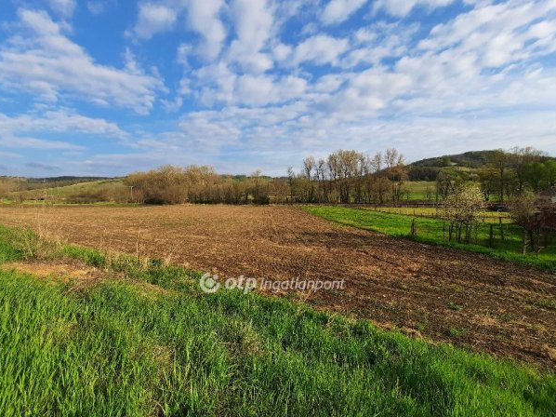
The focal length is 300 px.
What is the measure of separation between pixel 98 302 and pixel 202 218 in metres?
43.2

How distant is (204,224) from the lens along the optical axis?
38593 mm

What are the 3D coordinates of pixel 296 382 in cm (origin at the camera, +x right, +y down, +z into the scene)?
(23, 228, 389)

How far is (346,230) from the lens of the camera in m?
33.9

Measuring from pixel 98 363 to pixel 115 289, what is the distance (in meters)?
4.47

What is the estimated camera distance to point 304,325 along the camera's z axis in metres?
6.56

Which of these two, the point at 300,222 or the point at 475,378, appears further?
the point at 300,222

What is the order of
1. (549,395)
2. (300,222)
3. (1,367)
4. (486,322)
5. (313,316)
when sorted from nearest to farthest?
(1,367), (549,395), (313,316), (486,322), (300,222)

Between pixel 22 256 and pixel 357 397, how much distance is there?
14018mm

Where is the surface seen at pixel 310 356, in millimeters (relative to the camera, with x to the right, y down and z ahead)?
(560, 2618, 5212)

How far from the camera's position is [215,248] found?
21.2 m

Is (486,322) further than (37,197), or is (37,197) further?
(37,197)

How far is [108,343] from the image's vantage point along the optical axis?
401 centimetres

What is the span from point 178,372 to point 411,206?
8106 cm

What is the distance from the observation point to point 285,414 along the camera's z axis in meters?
3.22

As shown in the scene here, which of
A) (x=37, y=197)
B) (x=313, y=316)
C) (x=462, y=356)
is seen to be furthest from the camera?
(x=37, y=197)

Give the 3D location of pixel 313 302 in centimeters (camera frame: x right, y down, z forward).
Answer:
(130, 347, 1084)

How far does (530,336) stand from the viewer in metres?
8.92

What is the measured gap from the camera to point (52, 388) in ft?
9.31

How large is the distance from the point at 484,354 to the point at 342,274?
8.13 metres

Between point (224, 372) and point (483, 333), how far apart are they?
8.63 metres

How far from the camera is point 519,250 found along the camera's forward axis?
23594mm
